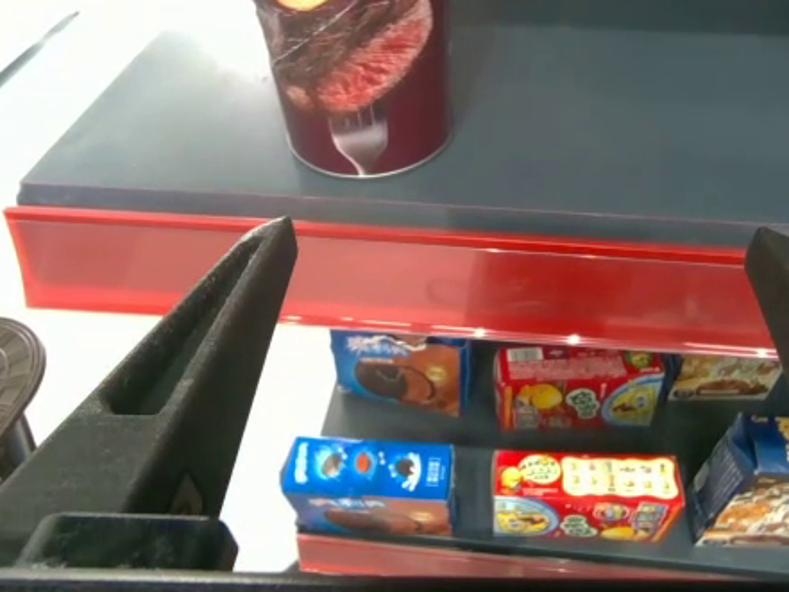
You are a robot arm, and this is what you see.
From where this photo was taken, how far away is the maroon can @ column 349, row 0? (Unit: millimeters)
178
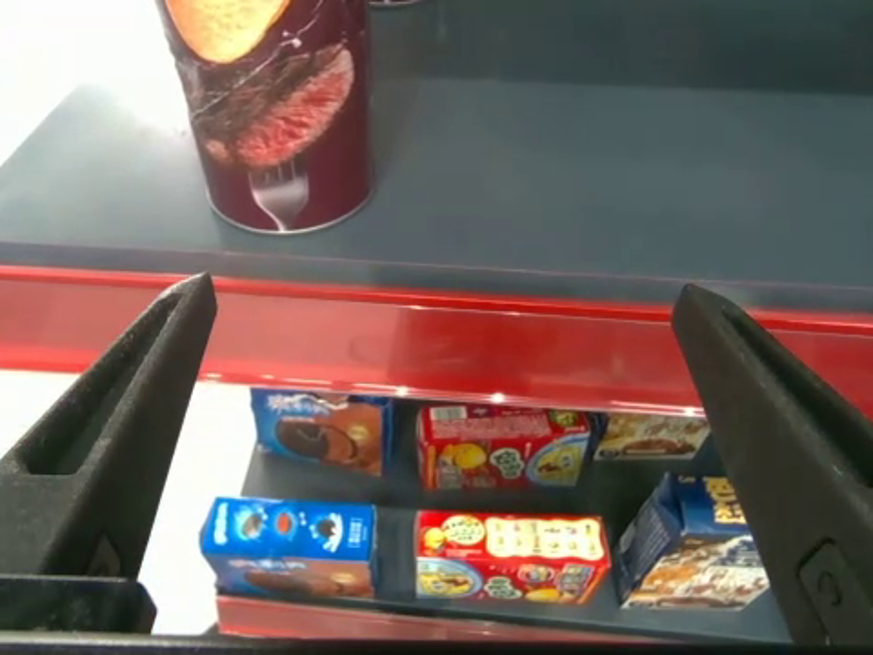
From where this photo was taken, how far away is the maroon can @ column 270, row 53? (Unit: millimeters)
178
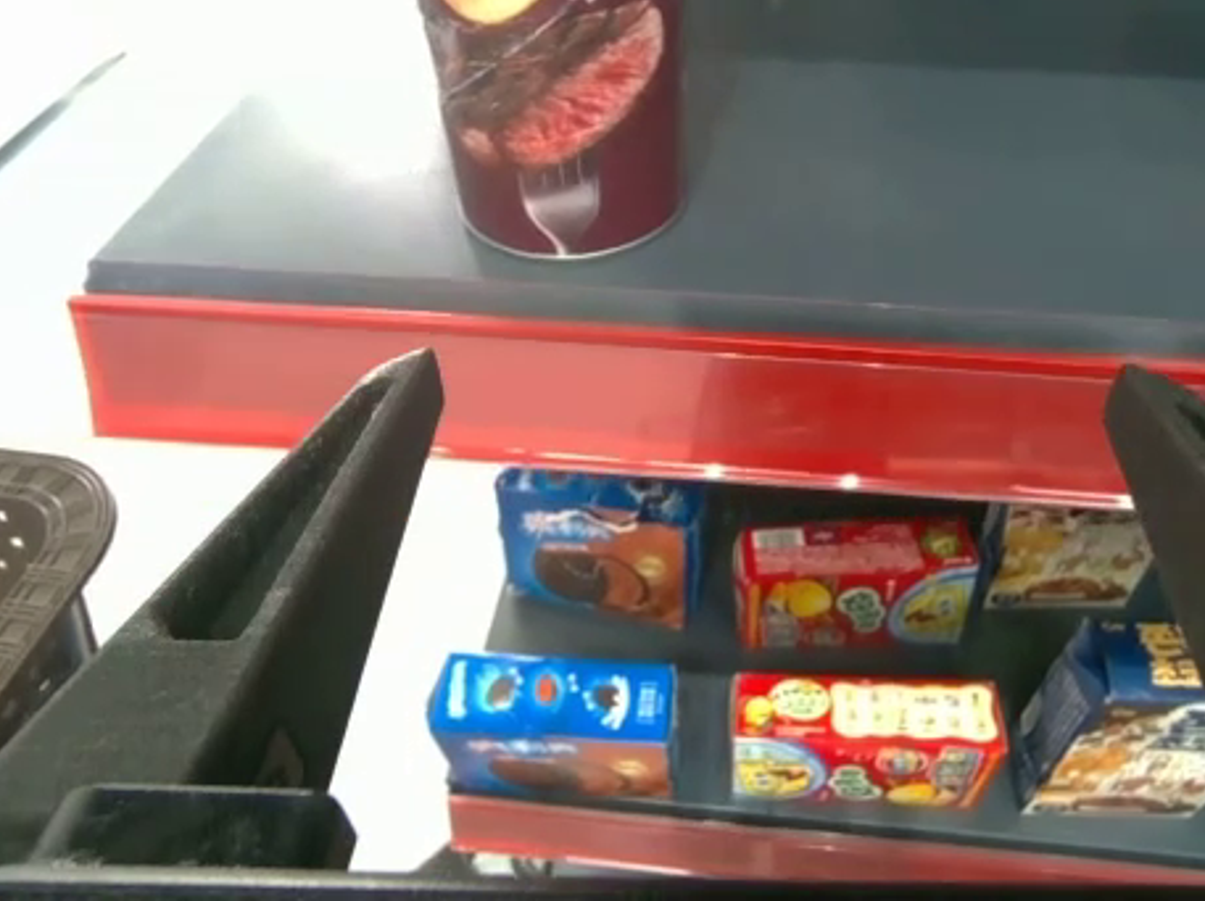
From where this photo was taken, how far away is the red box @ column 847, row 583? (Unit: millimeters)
576
